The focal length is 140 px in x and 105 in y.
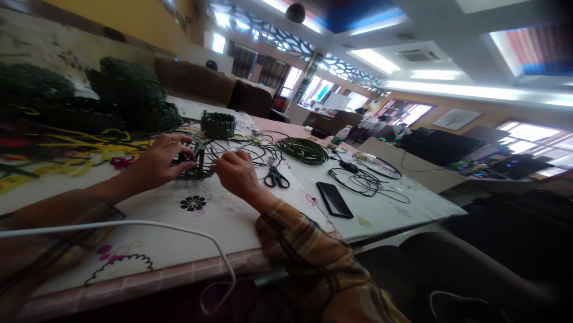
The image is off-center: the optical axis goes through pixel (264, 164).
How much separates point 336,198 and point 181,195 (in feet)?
1.514

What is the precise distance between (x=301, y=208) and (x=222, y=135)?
488 mm

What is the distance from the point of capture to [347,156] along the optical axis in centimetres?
93.7

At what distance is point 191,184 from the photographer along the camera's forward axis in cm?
35.8

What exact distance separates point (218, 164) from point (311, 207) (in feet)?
1.013

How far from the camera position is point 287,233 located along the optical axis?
9.85 inches

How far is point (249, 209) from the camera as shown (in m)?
0.334

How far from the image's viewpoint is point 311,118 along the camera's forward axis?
375.4 centimetres

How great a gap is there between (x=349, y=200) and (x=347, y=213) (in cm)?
8.1

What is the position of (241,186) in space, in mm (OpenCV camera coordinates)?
(-43, 56, 263)

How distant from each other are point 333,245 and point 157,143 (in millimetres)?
384

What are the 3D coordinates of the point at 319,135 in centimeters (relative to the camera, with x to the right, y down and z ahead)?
(46.5, -32.8, 117.9)

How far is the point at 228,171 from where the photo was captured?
252 mm

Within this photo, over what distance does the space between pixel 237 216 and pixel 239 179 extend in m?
0.125

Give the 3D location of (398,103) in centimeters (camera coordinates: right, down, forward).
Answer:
(589.8, -357.4, 611.5)

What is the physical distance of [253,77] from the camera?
4.458 m

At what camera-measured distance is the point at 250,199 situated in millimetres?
273

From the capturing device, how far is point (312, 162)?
655 millimetres
